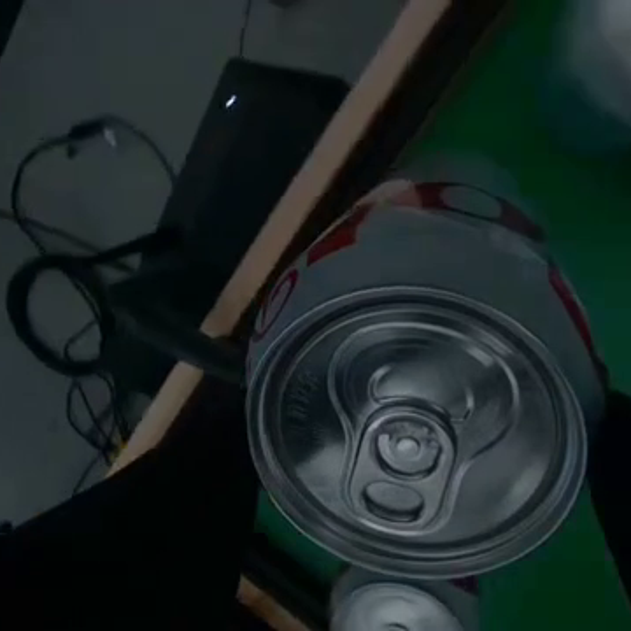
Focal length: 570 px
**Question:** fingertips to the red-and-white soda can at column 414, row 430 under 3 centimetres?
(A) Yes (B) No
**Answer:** A

